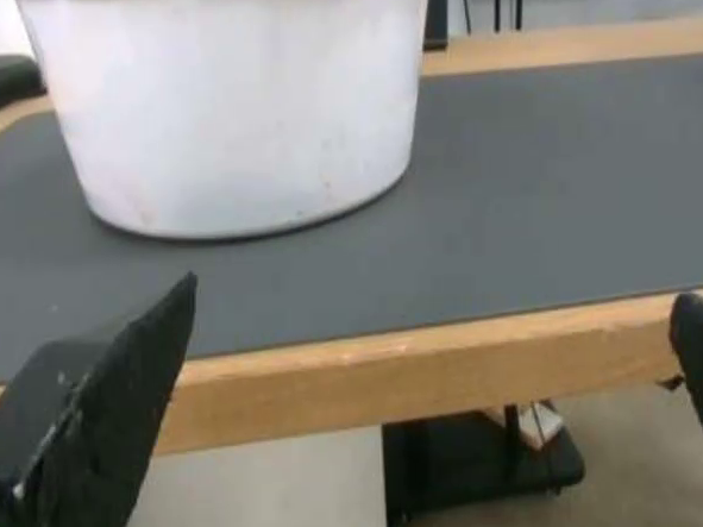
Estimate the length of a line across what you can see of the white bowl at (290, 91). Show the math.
Physical size ≈ 18.7 cm
Edges: (57, 114), (418, 79)
Apparent size = √((418 − 57)² + (114 − 79)²) = 363 px
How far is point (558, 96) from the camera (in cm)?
49.7
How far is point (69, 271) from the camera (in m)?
0.289
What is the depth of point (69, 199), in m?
0.368
